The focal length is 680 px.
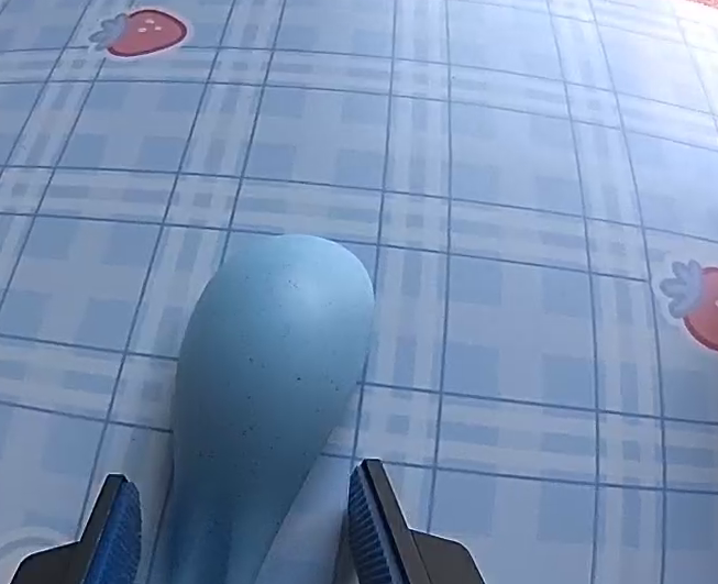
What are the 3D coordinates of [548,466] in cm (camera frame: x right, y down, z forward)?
(3.9, 3.4, 13.0)

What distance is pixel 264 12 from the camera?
0.647 ft

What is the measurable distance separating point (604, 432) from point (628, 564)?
28 millimetres

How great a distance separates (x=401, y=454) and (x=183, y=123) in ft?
0.335

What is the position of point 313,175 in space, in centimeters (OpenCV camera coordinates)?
(-1.1, -2.8, 16.4)

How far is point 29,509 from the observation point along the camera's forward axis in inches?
4.67

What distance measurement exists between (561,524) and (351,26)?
14.8cm

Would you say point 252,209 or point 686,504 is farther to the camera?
point 252,209

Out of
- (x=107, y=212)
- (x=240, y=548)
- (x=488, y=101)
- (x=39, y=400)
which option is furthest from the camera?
(x=488, y=101)

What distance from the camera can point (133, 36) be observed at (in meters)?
0.191

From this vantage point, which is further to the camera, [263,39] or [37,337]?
[263,39]

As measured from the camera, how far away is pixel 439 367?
139 mm

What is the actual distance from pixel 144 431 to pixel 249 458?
29 mm

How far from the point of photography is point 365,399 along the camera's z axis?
13.5 centimetres

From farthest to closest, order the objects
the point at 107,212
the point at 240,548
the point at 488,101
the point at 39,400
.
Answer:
1. the point at 488,101
2. the point at 107,212
3. the point at 39,400
4. the point at 240,548

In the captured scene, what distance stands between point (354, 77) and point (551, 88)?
0.057m

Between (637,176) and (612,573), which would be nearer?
(612,573)

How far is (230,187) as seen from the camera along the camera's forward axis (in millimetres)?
161

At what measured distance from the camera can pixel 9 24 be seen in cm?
19.6

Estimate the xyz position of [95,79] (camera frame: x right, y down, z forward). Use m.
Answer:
(-0.075, -0.063, 0.181)

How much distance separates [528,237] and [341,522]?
7.9 centimetres

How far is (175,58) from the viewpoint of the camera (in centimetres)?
18.5

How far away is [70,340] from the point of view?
138mm
